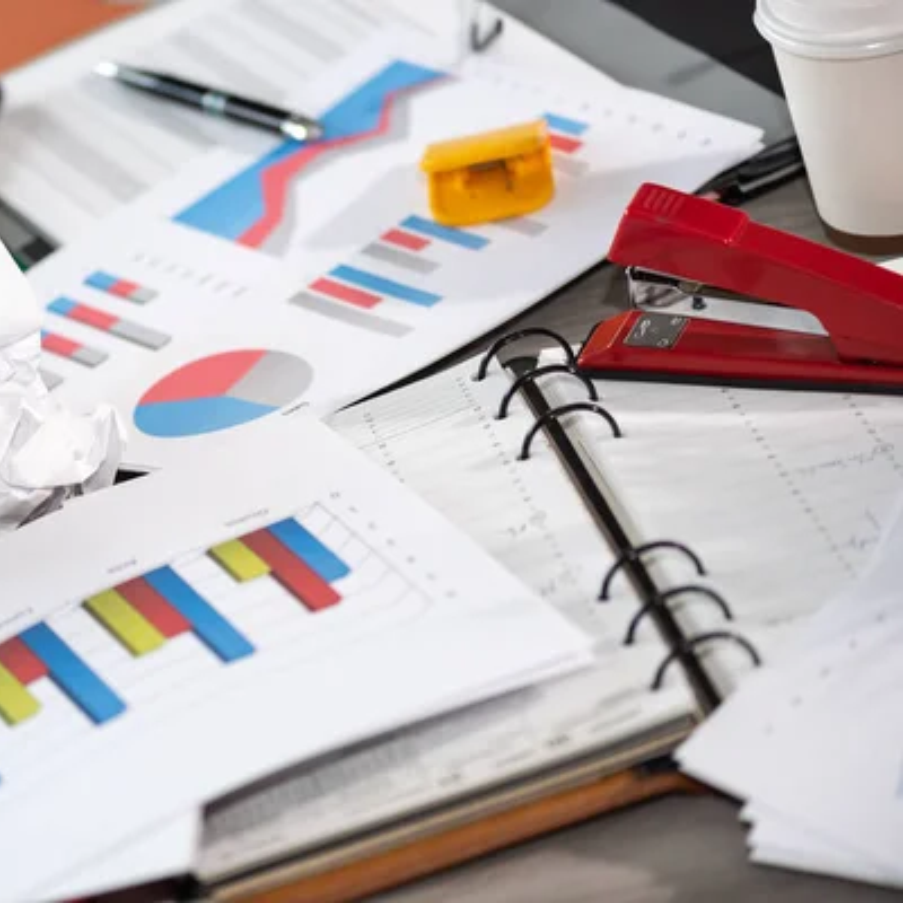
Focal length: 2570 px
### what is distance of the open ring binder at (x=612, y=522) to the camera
About 97.4 cm.

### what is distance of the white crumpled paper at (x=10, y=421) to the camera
About 105.0 cm.

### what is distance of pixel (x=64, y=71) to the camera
About 143.8 cm.

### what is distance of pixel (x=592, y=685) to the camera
About 91.2 cm.

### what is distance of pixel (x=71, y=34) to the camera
About 148.8 cm.

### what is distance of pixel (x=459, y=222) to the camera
About 119.8 cm.

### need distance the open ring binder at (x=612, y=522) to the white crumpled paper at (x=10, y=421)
About 25.0 cm.

